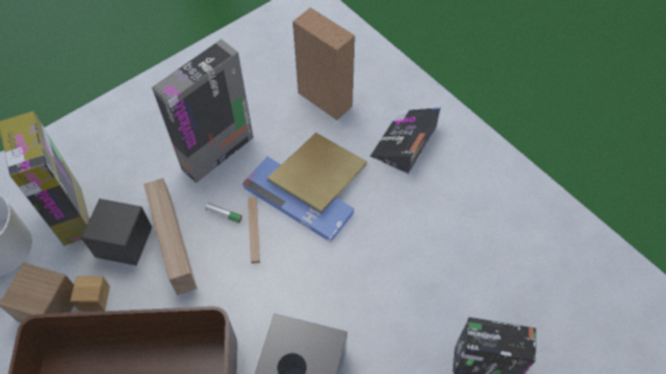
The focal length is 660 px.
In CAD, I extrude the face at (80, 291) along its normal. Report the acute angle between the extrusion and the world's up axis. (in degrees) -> 0
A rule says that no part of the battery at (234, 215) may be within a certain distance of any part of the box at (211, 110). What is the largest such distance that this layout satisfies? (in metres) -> 0.036
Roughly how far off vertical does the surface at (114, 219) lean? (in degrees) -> 90
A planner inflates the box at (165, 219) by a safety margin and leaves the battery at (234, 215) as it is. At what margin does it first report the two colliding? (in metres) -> 0.033
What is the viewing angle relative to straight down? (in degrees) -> 32
